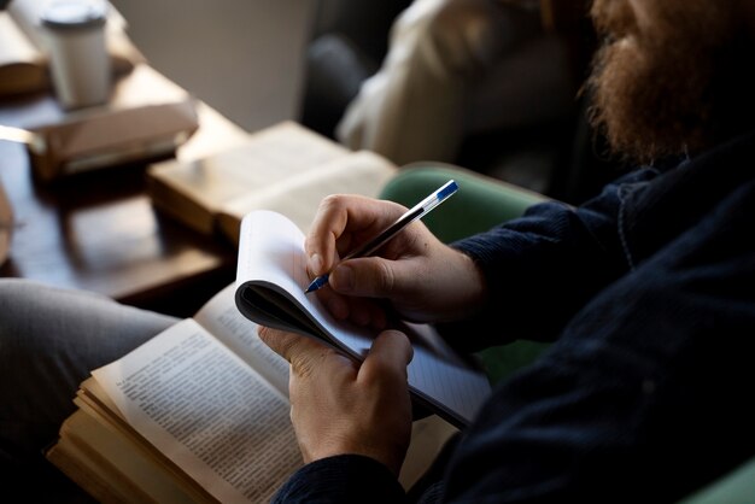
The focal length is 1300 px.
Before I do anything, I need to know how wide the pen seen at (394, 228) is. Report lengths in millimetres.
Just about 7 mm.
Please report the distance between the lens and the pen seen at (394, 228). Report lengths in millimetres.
Around 897 mm.
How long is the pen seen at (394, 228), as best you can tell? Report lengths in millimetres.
Around 130 mm long.
